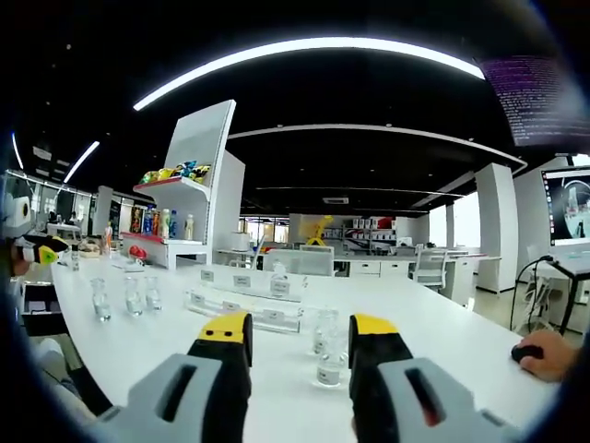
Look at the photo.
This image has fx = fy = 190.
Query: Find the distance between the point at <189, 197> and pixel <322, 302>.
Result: 44.4 inches
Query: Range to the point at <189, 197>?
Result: 47.3 inches
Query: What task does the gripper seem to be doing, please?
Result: Handling small clear glass bottles
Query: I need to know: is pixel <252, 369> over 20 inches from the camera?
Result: No
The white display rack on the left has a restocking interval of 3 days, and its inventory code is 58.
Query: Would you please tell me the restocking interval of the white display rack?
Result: The restocking interval of the white display rack is 3 days.
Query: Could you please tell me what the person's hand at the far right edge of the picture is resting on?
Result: A black computer mouse
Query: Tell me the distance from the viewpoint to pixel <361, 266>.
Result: 93.3 inches
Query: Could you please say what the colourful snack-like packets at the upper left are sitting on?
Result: A shelf of the white display rack
